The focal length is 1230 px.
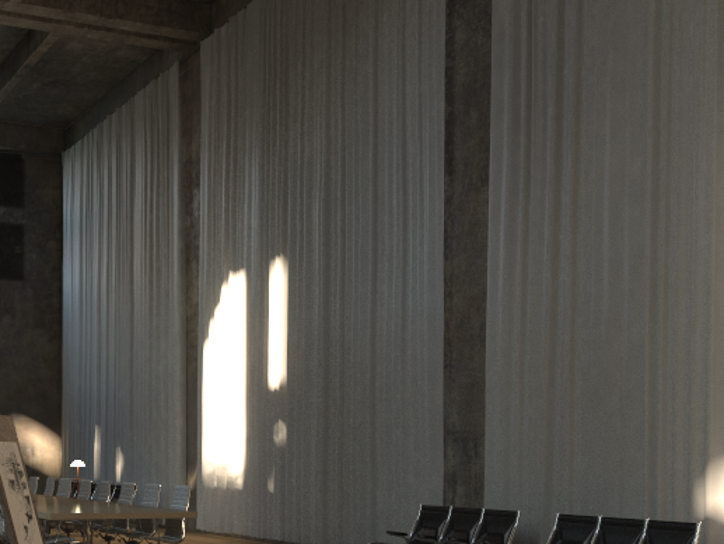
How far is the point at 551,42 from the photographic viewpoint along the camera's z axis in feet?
44.9

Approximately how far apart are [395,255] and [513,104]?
274cm

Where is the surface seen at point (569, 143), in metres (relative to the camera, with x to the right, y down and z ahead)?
(2.10, -1.27, 13.21)

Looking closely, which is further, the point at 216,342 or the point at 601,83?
the point at 216,342

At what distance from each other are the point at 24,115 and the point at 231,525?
13.5 metres

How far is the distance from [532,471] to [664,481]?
1.94 metres

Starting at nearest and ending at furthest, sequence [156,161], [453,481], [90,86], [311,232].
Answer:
[453,481] < [311,232] < [156,161] < [90,86]

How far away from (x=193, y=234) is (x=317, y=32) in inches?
216

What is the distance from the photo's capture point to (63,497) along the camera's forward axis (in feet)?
56.6

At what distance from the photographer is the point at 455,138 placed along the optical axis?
50.7 ft

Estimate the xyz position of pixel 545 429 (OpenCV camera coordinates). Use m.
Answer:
(1.93, 1.66, 13.07)

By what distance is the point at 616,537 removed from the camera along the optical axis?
1091 centimetres

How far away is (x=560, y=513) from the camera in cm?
1279

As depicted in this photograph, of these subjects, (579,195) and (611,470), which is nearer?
(611,470)

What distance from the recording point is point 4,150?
30001 millimetres

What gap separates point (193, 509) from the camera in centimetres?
2185

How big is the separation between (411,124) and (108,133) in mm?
12496

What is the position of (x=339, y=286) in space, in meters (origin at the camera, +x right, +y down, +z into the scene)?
(-0.32, 0.21, 17.31)

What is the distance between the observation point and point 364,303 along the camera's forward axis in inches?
658

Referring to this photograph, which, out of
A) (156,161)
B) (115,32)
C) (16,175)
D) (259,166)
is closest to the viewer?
(259,166)

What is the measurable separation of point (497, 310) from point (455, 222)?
161cm

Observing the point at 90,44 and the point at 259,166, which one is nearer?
the point at 259,166

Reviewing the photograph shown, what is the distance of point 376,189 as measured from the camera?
54.8ft
